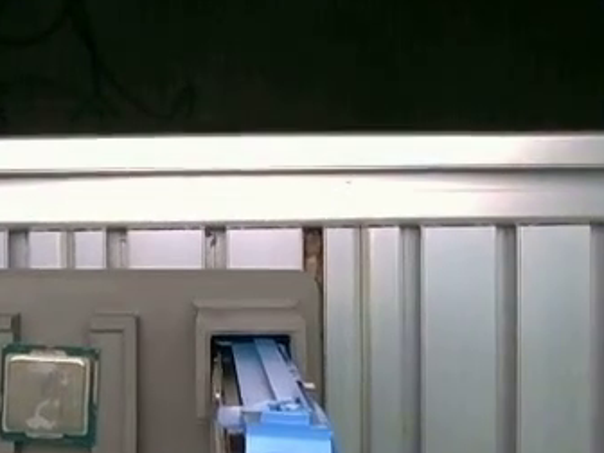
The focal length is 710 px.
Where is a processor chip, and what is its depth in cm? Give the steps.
Location: (47, 381)
Opposite edges: (47, 441), (50, 348)
Apparent span = √((50 − 47)² + (441 − 348)²) = 93 px
True span ≈ 3.6 cm
Distance = focal length × true span / apparent span = 710 × 3.6 / 93 = 27.5 cm
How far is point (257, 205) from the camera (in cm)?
29.0
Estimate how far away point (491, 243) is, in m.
0.291
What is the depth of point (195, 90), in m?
1.114
